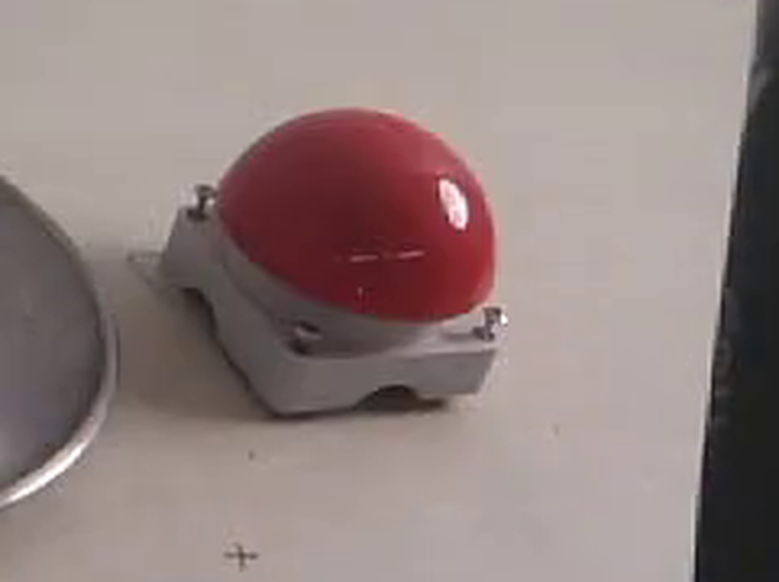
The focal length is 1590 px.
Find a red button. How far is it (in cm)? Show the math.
Position in the image: (360, 211)
Opposite edges: (221, 216), (489, 216)
Span in pixels = 489 - 221 = 268 px
Physical span ≈ 8.2 cm
Distance from the camera = focal length * physical span / span in pixels = 1590 * 8.2 / 268 = 48.6 cm
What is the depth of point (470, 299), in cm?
48.1
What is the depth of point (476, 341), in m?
0.50
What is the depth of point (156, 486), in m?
0.43
